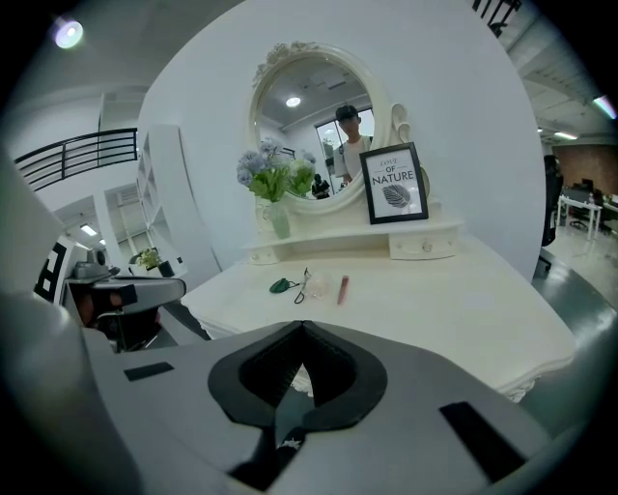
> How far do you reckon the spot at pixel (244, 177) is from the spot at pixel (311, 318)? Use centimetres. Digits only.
37.4
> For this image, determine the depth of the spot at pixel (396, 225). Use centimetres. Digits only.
32.7
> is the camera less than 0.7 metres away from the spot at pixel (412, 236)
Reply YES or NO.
YES
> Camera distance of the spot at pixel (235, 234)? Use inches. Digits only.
31.9
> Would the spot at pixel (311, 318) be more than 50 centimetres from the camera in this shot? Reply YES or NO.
NO
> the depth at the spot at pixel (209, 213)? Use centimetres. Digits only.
86.8
